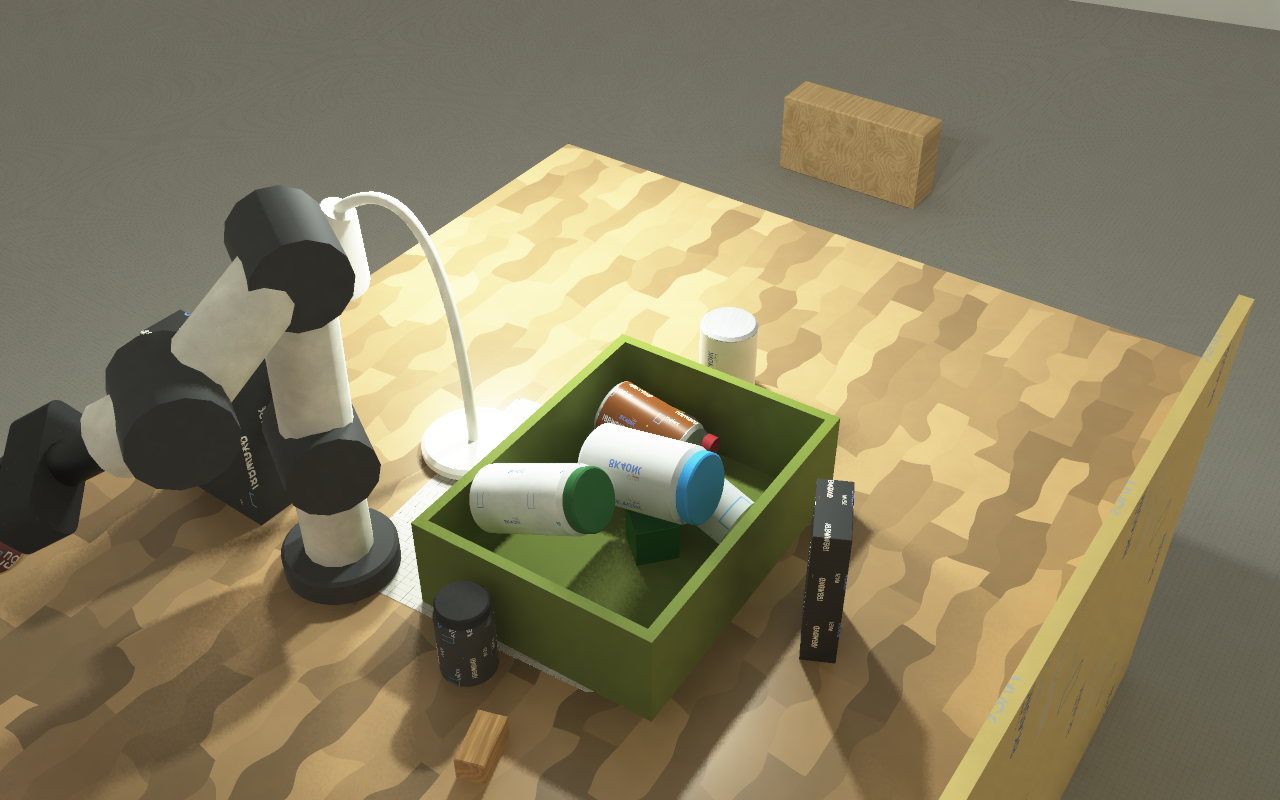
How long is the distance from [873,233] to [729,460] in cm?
174.5

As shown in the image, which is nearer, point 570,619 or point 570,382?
point 570,619

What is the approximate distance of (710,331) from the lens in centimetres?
169.5

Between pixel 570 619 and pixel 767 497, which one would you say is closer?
pixel 570 619

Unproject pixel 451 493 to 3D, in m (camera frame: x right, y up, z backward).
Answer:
(-0.202, -0.100, -1.449)

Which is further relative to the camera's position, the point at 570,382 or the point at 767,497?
the point at 570,382

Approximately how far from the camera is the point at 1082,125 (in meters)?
3.71

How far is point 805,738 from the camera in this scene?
134.7 cm

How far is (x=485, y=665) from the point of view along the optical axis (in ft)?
4.53

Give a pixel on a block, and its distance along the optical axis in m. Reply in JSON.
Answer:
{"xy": [651, 538], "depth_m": 1.504}

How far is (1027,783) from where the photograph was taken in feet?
5.09

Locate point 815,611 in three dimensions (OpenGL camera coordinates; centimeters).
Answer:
(17.9, -21.5, -137.5)

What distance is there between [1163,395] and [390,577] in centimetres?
102.1

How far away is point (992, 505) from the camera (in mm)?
1608

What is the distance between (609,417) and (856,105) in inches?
80.61

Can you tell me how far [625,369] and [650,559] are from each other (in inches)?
10.78

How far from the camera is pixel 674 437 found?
151.7 centimetres

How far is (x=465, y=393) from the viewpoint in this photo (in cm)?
162.5
